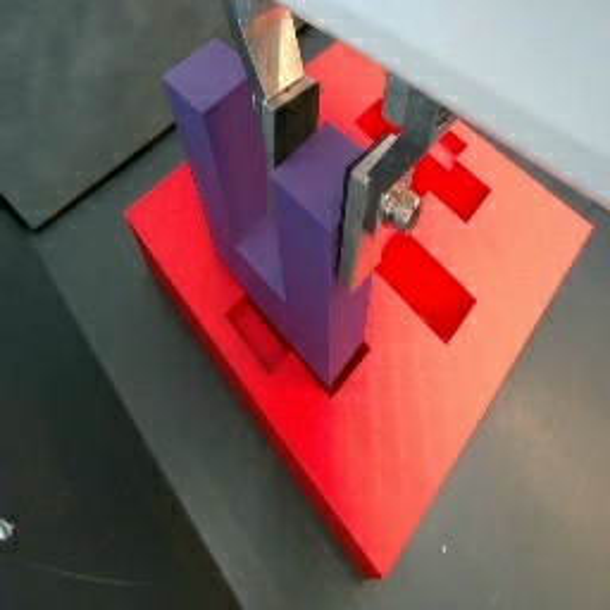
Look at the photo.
**Where along the depth axis is the spot at column 227, row 213, counting from the camera?**
196 mm

**I need to know: is the spot at column 551, row 530 nearer the camera than the spot at column 308, row 330 is? Yes or no?**
no

**400 mm: is the spot at column 303, row 291 farther than that from the camera? Yes or no?**
no

**I'm trying to figure out how much farther back the spot at column 496, row 525 is than the spot at column 268, row 22. Any idea?**
110 mm

**I want to know how far the spot at column 220, row 96 is from the camera.**
160 mm

**What distance is there between the spot at column 220, row 96 and the spot at column 227, row 213?**
48 mm

**Work out how far the spot at column 551, row 530 is from the spot at column 496, row 525.**
34 mm

**The spot at column 268, row 22 is how far from the spot at column 308, row 330?**
103 mm

